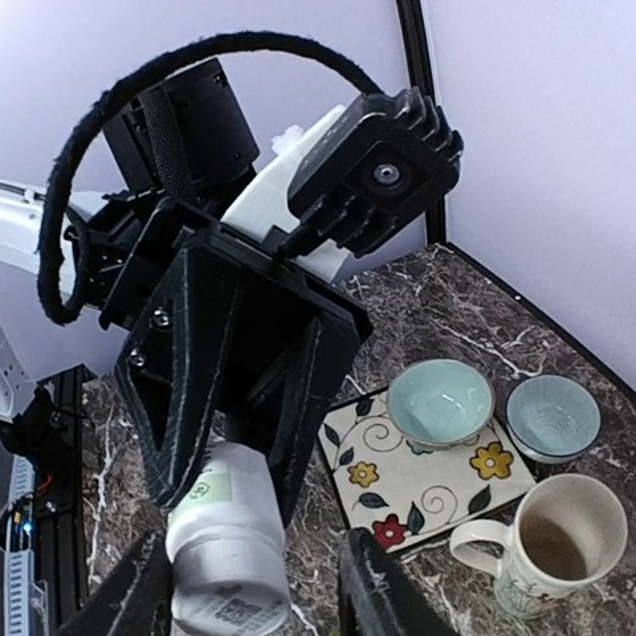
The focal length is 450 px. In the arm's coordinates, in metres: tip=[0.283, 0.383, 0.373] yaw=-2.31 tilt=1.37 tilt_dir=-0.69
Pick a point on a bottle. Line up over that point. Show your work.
Bottle: pixel (227, 529)
Where the gripper would land: (255, 549)
Gap right in the picture: about -0.004 m
Gap up in the picture: about 0.002 m
Picture right, in the arm's axes = (cos(yaw), sin(yaw)) = (cos(-2.31), sin(-2.31)) = (-0.674, -0.739)
Picture up, in the arm's axes = (-sin(yaw), cos(yaw)) = (0.739, -0.674)
Move = gap right * picture right + gap up * picture up = -0.004 * (-0.674, -0.739) + 0.002 * (0.739, -0.674) = (0.004, 0.002) m
New position = tip + move = (0.283, 0.383) + (0.004, 0.002) = (0.287, 0.385) m
Distance to move = sqrt(0.004^2 + 0.002^2) = 0.004 m
Already lined up (within 0.02 m)? 0.004 < 0.02, so yes
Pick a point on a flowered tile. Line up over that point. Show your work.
Flowered tile: pixel (400, 490)
Where the gripper would land: (255, 549)
Gap right in the picture: about 0.076 m
Gap up in the picture: about 0.203 m
Picture right, in the arm's axes = (cos(yaw), sin(yaw)) = (cos(-2.31), sin(-2.31)) = (-0.674, -0.739)
Picture up, in the arm's axes = (-sin(yaw), cos(yaw)) = (0.739, -0.674)
Move = gap right * picture right + gap up * picture up = 0.076 * (-0.674, -0.739) + 0.203 * (0.739, -0.674) = (0.099, -0.193) m
New position = tip + move = (0.283, 0.383) + (0.099, -0.193) = (0.382, 0.190) m
Distance to move = sqrt(0.099^2 + (-0.193)^2) = 0.217 m
Already lined up (within 0.02 m)? 0.217 >= 0.02, so no
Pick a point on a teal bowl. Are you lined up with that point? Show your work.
Teal bowl: pixel (441, 398)
Where the gripper would land: (255, 549)
Gap right in the picture: about 0.144 m
Gap up in the picture: about 0.289 m
Picture right, in the arm's axes = (cos(yaw), sin(yaw)) = (cos(-2.31), sin(-2.31)) = (-0.674, -0.739)
Picture up, in the arm's axes = (-sin(yaw), cos(yaw)) = (0.739, -0.674)
Move = gap right * picture right + gap up * picture up = 0.144 * (-0.674, -0.739) + 0.289 * (0.739, -0.674) = (0.117, -0.301) m
New position = tip + move = (0.283, 0.383) + (0.117, -0.301) = (0.400, 0.082) m
Distance to move = sqrt(0.117^2 + (-0.301)^2) = 0.323 m
Lined up (within 0.02 m)? 0.323 >= 0.02, so no
